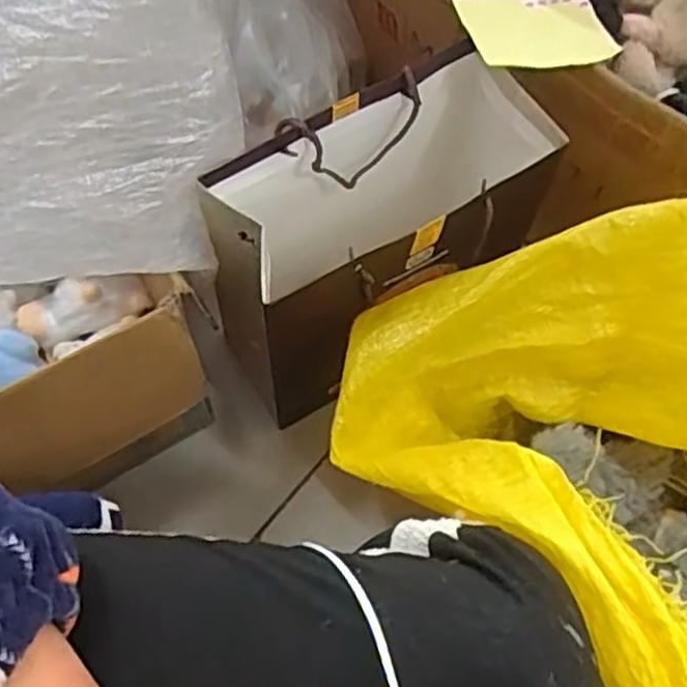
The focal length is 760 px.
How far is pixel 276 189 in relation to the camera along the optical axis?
0.635 meters

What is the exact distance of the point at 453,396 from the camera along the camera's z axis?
0.645 m

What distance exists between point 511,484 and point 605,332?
0.190 metres

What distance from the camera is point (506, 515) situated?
0.471 m

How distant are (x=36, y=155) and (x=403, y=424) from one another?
1.141ft

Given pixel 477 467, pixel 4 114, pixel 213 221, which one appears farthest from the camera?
pixel 213 221

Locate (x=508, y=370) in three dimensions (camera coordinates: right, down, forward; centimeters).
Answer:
(13.7, 2.2, 63.5)

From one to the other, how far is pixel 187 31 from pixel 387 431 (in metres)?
0.330

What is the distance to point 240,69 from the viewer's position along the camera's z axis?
72.1 centimetres

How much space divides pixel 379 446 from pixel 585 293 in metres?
0.205

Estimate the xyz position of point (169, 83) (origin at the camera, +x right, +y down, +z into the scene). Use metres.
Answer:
(-0.105, -0.156, 0.456)

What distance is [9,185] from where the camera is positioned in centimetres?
39.1

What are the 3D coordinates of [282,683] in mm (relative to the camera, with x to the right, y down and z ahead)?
(-24, 134, 303)

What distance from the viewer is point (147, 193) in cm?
46.9

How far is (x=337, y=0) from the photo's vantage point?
0.811 metres

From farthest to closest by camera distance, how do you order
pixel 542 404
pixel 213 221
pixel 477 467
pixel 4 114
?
pixel 542 404, pixel 213 221, pixel 477 467, pixel 4 114

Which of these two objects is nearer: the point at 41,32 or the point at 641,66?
the point at 41,32

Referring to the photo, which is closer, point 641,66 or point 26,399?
point 26,399

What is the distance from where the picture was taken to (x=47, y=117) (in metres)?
0.388

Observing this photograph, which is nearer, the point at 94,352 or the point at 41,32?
the point at 41,32

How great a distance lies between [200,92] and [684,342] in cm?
38.9

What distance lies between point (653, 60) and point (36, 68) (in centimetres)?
54.8

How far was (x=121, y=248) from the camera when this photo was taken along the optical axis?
476mm
